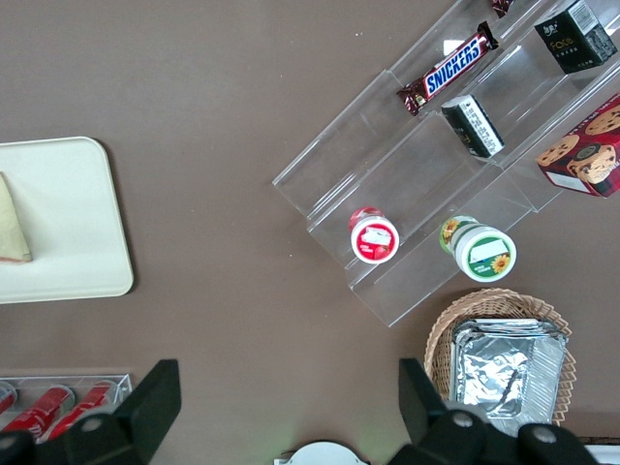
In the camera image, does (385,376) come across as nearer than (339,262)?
No

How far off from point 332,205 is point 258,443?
47.6cm

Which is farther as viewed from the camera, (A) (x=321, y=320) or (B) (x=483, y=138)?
(A) (x=321, y=320)

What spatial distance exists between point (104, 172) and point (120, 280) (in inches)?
6.96

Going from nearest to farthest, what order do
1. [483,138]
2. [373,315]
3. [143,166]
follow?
1. [483,138]
2. [143,166]
3. [373,315]

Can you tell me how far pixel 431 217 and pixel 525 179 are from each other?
142mm

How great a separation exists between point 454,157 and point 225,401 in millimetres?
575

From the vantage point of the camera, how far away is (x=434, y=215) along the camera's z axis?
59.7cm

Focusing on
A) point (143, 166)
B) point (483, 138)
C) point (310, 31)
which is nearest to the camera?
point (483, 138)

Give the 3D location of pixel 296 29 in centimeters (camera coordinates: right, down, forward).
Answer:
(-2.6, -27.7, 53.4)

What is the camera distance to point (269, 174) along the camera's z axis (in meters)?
0.589

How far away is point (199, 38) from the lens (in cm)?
54.0

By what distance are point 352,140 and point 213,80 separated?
21.8cm

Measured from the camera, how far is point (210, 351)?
673 millimetres

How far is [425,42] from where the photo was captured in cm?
53.2

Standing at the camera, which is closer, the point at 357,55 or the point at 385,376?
the point at 357,55

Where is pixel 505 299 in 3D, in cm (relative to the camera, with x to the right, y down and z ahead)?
(29.8, 11.1, 60.9)

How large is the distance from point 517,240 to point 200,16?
0.573 meters

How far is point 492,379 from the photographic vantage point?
60.9 centimetres

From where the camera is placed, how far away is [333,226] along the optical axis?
582mm

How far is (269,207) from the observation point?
60.3cm

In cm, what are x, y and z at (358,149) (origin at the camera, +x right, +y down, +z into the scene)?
(6.4, -12.0, 57.6)

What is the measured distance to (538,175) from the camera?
1.800ft
